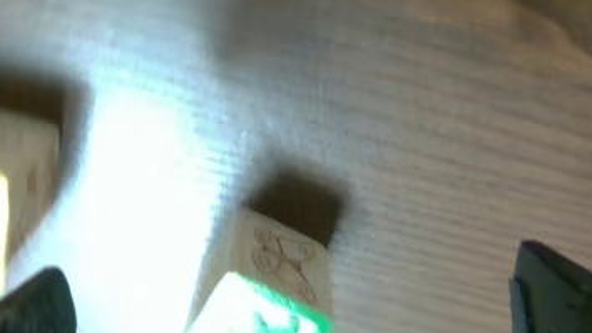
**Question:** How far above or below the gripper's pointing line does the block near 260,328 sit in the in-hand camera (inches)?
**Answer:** 1.3 down

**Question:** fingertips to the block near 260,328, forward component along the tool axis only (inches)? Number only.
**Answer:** 1.0

